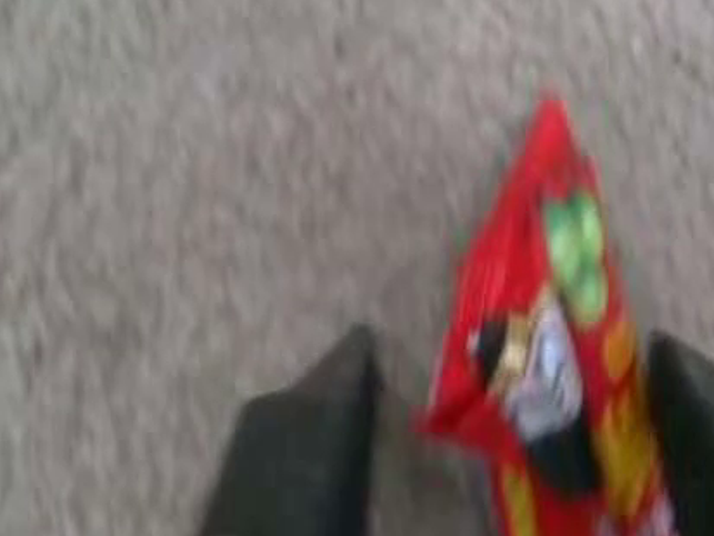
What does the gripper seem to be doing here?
Probably picking up a red wrapper.
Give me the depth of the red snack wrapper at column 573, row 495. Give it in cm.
About 11.5 centimeters
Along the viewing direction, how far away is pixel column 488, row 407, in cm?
About 11.9 centimeters
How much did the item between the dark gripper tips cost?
Can't tell from the photo.
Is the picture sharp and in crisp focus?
No, it's blurry.
